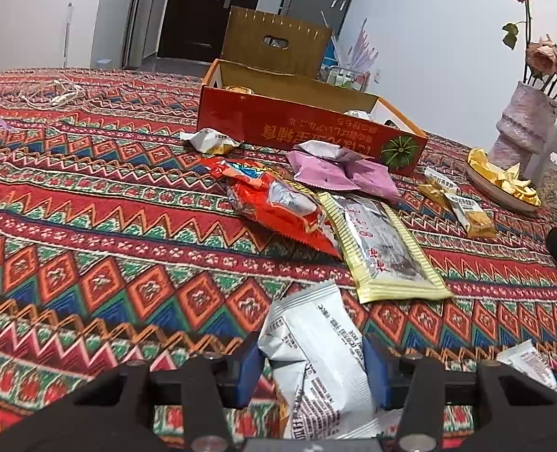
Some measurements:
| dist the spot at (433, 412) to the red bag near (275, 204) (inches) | 9 |
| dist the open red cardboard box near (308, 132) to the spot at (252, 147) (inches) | 3 |
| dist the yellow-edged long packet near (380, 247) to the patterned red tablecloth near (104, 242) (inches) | 9 |
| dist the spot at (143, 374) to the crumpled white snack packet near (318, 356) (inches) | 3 |
